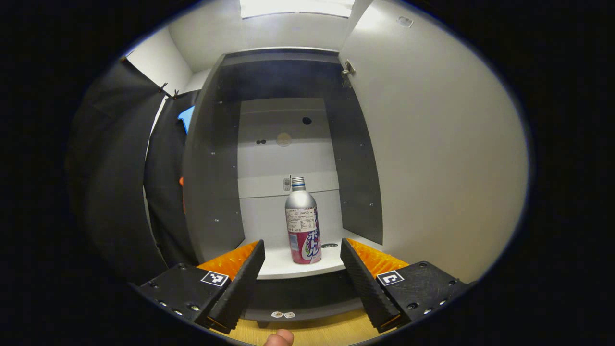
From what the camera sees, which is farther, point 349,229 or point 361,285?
point 349,229

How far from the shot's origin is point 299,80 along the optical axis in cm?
42.4

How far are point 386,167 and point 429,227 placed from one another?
141 mm

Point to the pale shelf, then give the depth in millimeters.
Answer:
[283,266], 245 millimeters

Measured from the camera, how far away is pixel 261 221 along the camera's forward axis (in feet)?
1.523

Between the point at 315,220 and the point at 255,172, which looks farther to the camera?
the point at 255,172

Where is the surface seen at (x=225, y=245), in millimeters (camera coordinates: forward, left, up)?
(273, 178, -178)

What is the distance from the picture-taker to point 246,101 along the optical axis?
0.520m

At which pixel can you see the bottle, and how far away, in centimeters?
(302, 223), 25.5 centimeters

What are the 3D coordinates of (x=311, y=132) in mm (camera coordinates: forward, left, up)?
(544, -22, 174)

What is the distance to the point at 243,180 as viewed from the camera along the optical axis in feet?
1.555

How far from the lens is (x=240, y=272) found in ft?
0.266

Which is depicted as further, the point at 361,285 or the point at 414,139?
the point at 414,139

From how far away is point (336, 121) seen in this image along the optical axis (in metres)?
0.472

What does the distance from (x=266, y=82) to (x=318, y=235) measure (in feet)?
1.693

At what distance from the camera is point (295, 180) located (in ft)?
0.947

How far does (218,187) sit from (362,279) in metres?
0.334

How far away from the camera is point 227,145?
1.271ft

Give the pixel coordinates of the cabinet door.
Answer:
(432, 158)

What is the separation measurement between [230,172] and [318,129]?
1.152 ft
